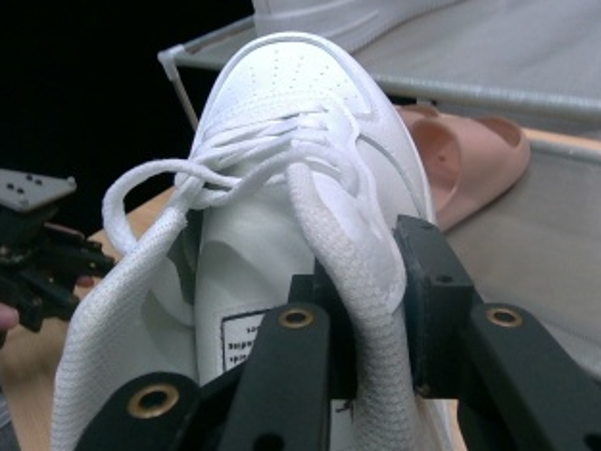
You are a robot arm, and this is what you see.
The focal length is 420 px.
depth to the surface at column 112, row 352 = 86 mm
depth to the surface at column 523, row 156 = 424 mm
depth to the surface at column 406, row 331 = 80 mm
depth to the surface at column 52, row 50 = 941 mm
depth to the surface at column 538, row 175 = 423 mm
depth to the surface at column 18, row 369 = 421 mm
